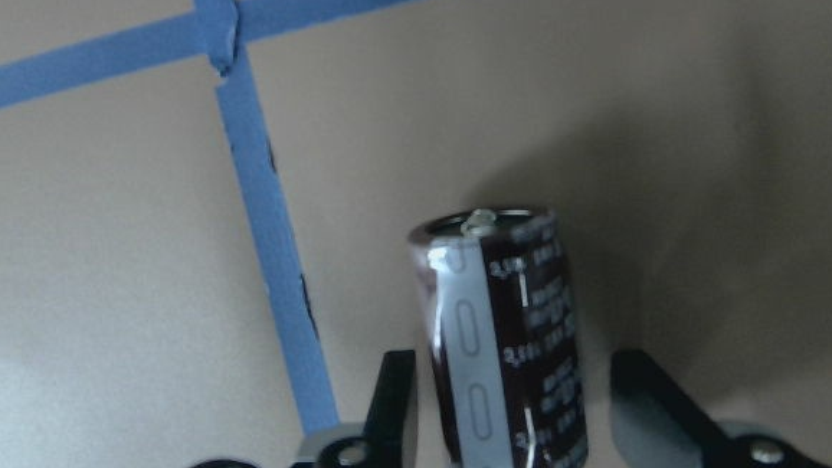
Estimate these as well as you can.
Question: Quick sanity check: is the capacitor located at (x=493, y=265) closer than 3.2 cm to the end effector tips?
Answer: no

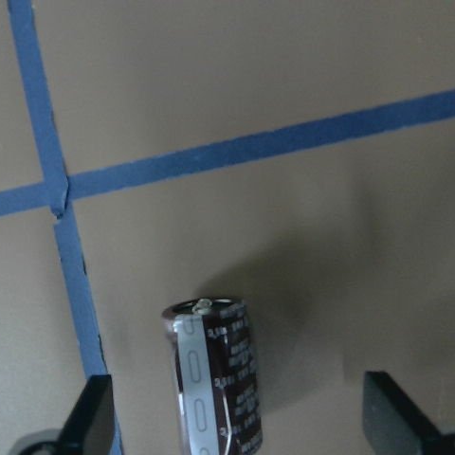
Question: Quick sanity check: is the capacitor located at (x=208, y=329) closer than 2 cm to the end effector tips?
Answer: no

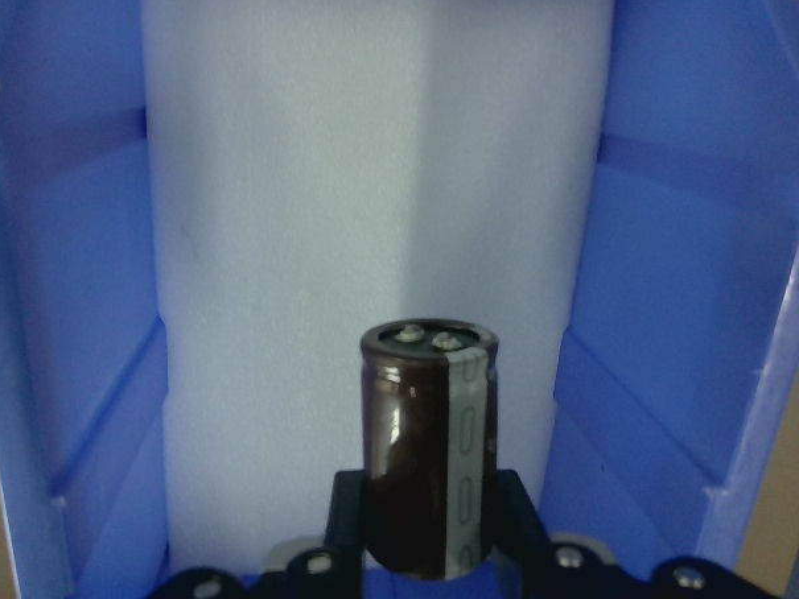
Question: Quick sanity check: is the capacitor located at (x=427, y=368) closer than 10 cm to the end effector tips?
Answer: yes

